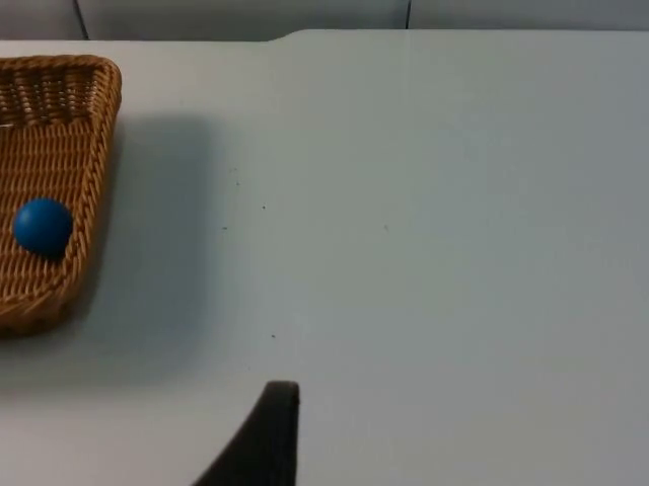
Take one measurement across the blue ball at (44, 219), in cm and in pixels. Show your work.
Physical size ≈ 4.4 cm
Edges: (32, 252), (52, 199)
Size in the image = sqrt((52 - 32)^2 + (252 - 199)^2) = 57 px
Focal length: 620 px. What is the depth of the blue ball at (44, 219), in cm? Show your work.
Depth = focal length * physical size / size in the image = 620 * 4.4 / 57 = 47.9 cm
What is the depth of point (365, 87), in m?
0.675
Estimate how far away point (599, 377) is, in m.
0.438
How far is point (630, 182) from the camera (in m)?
0.570
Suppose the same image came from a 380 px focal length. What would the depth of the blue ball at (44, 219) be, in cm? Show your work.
Depth = focal length * physical size / size in the image = 380 * 4.4 / 57 = 29.3 cm
